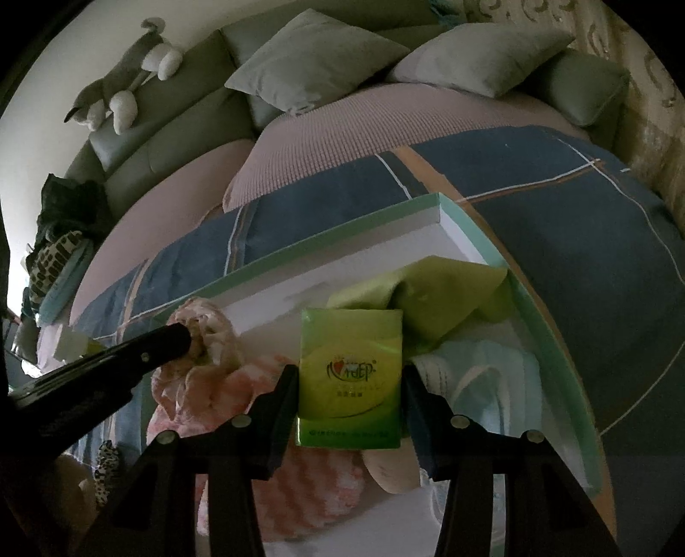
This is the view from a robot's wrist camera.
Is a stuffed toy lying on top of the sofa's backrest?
Yes, it is
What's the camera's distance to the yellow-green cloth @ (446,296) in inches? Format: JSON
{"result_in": 4.8}
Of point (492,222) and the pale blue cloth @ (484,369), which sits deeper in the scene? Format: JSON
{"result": "point (492,222)"}
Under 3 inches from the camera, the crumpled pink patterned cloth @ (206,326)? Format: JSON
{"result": false}
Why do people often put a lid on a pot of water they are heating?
A lid traps heat and steam, so the water comes to a boil faster.
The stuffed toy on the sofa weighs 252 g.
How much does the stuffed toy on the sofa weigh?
252 g
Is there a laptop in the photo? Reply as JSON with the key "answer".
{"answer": "no"}
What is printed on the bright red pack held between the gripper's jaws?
The pack between the jaws is green and yellow rather than red, and it has a printed logo with characters on it.
